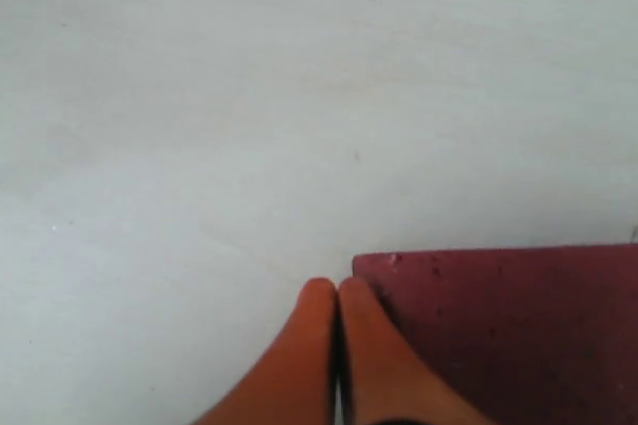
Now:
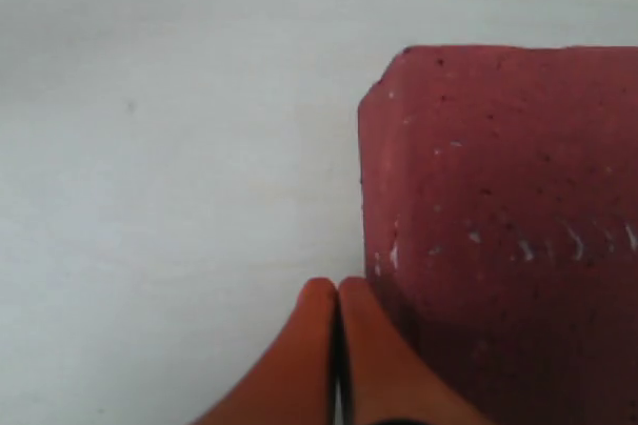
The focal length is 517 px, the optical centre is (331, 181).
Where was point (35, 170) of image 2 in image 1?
[259, 209]
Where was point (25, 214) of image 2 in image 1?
[247, 248]
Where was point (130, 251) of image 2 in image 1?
hidden
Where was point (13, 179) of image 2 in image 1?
[239, 214]
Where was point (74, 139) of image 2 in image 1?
[296, 184]
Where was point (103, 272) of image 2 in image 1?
hidden
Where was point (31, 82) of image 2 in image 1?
[264, 126]
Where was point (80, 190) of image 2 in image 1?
[297, 233]
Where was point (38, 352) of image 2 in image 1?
hidden
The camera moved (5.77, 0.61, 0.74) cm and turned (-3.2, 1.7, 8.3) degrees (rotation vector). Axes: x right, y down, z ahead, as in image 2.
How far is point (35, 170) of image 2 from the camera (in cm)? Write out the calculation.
Same point in image 1: (259, 209)
Lens distortion: small
Corrected for the turn = (259, 209) rotated by (3.2, -1.7, -8.3) degrees = (246, 191)
Shift in x = 246 - 35 = 211 px
Pixels from centre = 246 - 331 = -85 px
Depth = (focal length × move right - pixels from centre × move ahead) / shift = (517 × 5.77 - (-85) × 0.74) / 211 = (2983.09 - (-62.9)) / 211 = 3045.99 / 211 = 14.4 cm
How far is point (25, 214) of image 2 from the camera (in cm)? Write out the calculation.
Same point in image 1: (247, 248)
Lens distortion: small
Corrected for the turn = (247, 248) rotated by (3.2, -1.7, -8.3) degrees = (240, 232)
Shift in x = 240 - 25 = 215 px
Pixels from centre = 240 - 331 = -91 px
Depth = (focal length × move right - pixels from centre × move ahead) / shift = (517 × 5.77 - (-91) × 0.74) / 215 = (2983.09 - (-67.34)) / 215 = 3050.43 / 215 = 14.2 cm
